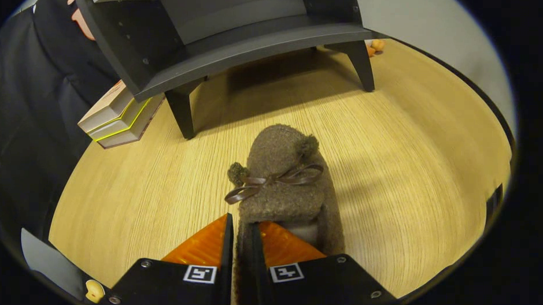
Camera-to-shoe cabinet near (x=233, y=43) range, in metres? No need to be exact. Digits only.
0.22
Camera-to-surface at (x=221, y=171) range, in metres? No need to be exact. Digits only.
0.22
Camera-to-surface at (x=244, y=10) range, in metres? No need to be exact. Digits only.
0.33
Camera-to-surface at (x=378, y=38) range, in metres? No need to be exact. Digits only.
0.17
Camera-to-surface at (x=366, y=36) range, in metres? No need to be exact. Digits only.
0.17
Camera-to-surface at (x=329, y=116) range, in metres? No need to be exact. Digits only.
0.25
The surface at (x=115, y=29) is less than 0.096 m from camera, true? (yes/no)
no
